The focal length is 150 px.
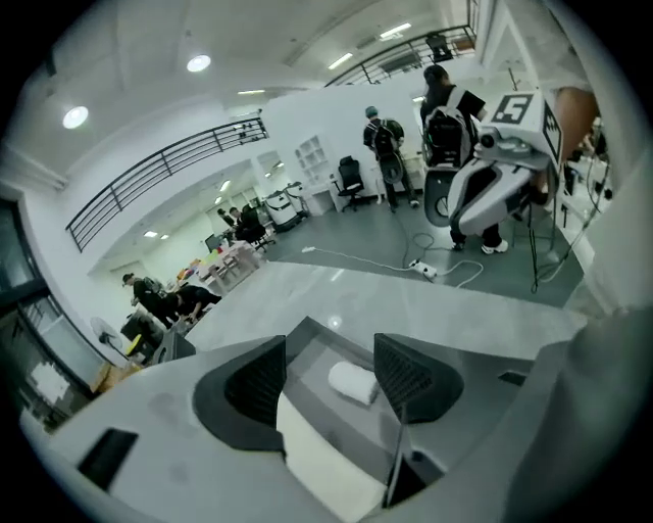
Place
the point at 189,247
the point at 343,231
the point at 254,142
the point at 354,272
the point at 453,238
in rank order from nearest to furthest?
the point at 354,272 < the point at 453,238 < the point at 343,231 < the point at 254,142 < the point at 189,247

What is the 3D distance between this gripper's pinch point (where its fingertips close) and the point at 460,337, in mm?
213

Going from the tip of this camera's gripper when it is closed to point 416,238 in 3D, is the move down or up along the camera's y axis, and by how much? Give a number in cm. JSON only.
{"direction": "up", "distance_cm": 30.8}

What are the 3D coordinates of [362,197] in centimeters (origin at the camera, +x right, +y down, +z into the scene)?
(78.8, -152.0, 349.3)

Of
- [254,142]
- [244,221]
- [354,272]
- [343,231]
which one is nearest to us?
[354,272]

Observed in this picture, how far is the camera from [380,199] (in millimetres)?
2903

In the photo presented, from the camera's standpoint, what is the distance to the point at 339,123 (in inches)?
102.59

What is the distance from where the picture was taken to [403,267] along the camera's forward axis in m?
1.36

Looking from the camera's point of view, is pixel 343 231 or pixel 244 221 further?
pixel 244 221

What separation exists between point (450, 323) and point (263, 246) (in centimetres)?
412.0

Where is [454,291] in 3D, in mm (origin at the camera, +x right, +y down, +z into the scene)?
(237, 58, 244)

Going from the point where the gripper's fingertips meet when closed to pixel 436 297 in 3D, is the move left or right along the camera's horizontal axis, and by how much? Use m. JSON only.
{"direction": "right", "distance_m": 0.192}

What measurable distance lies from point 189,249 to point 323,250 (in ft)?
21.49

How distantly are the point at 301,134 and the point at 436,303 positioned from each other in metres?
4.50

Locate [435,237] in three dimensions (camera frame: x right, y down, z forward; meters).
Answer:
(1.138, -0.256, 1.471)

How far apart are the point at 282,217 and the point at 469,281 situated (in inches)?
157.95

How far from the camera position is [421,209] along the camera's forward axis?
2.08m

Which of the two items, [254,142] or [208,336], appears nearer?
[208,336]

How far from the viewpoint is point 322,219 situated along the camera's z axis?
359.4 centimetres

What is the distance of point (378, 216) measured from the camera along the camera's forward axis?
2510mm

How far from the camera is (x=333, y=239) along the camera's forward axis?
2.44 meters

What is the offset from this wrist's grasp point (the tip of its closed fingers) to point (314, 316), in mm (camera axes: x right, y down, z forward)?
(-42, 73, 233)

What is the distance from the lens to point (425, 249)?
1.40 metres

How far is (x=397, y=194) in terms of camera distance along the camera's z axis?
2977 millimetres

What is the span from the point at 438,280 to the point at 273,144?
519.9 cm

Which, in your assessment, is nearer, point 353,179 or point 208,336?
point 208,336

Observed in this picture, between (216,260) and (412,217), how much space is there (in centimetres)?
250.1
